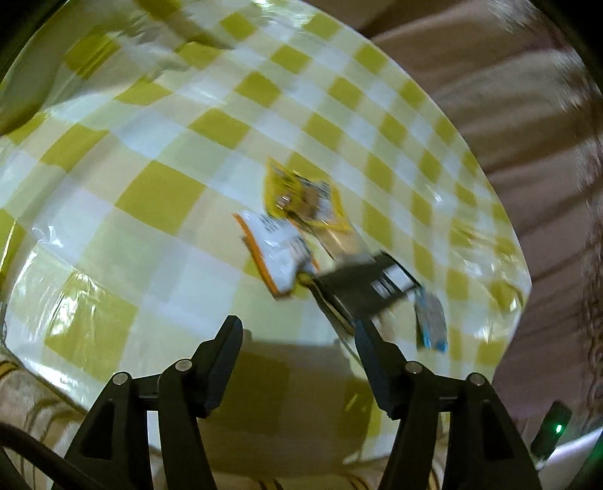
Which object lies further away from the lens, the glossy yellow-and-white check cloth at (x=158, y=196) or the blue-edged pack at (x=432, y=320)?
the blue-edged pack
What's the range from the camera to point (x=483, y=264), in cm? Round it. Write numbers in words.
thirty-five centimetres
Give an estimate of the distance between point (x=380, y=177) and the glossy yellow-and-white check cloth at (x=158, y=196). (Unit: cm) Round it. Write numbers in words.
thirty-one centimetres
